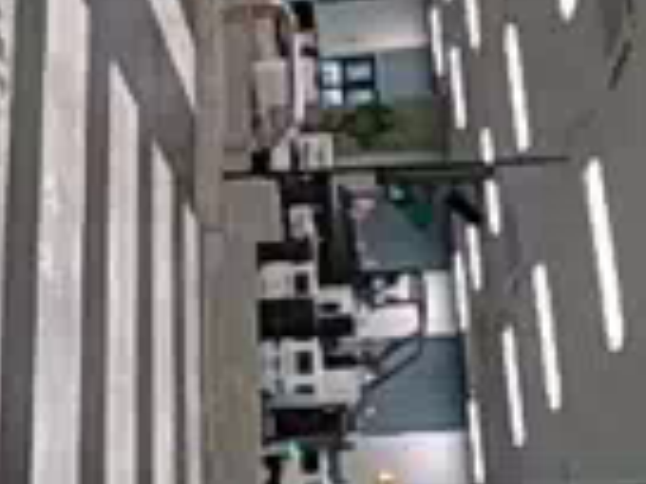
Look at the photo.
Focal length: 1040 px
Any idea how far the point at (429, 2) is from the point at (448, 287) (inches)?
Around 104.3 inches, point to point.
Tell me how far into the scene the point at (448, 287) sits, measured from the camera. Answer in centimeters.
I'd say 934.2 centimeters.
